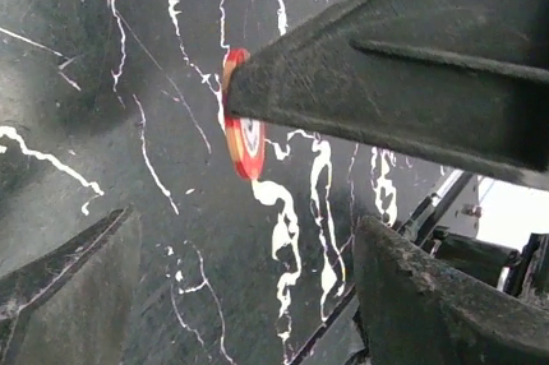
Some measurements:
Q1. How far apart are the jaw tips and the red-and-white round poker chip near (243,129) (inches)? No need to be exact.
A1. roughly 1 inch

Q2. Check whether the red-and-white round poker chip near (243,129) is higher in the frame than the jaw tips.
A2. yes

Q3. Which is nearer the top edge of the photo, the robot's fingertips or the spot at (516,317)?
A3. the robot's fingertips

